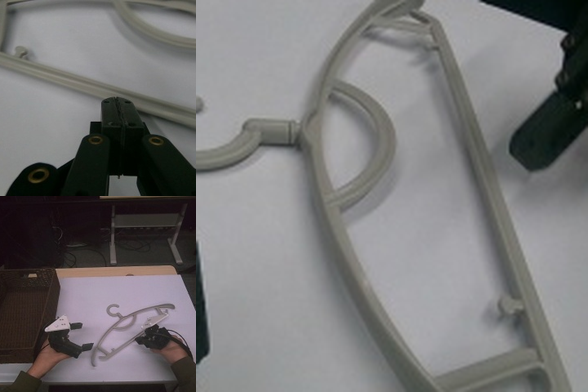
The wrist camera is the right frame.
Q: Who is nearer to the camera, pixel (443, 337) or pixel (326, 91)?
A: Pixel (443, 337)
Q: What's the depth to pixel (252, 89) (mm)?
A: Approx. 321 millimetres
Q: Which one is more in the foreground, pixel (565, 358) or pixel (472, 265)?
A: Pixel (565, 358)
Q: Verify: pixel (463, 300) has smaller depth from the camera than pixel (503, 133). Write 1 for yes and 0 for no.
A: 1
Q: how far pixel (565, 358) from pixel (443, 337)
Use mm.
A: Approx. 54 millimetres
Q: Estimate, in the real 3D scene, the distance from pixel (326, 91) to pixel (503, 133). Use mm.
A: Approx. 118 millimetres
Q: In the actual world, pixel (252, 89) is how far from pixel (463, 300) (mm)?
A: Approx. 191 millimetres
